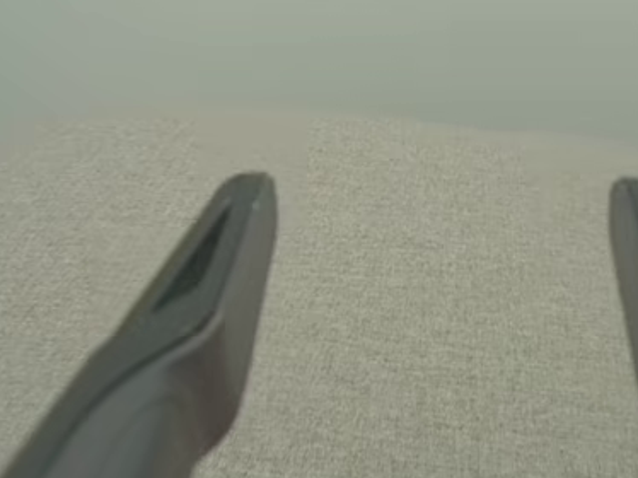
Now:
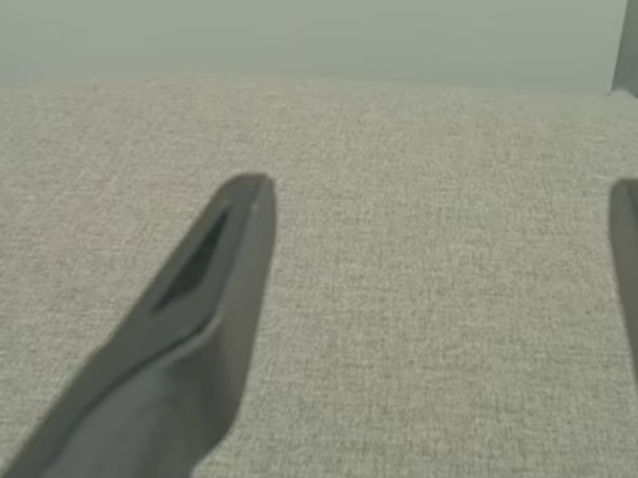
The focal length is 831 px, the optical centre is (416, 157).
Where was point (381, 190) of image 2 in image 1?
[462, 242]
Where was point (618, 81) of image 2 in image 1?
out of view
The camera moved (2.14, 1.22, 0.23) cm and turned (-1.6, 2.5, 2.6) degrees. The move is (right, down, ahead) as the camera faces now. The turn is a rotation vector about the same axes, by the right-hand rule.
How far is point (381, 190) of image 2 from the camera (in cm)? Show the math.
Same point in image 1: (462, 242)
Lens distortion: small
Corrected for the turn = (462, 242) rotated by (1.6, -2.5, -2.6) degrees = (429, 217)
Parallax in x = 429 - 381 = 48 px
Pixels from centre = 429 - 416 = 13 px
Depth = (focal length * move right - pixels from centre * move ahead) / parallax = (831 * 2.14 - 13 * 0.23) / 48 = (1778.34 - 2.99) / 48 = 1775.35 / 48 = 37.0 cm
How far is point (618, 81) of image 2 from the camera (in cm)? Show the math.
Same point in image 1: out of view, so can't triangulate
Estimated depth ≈ 79.7 cm
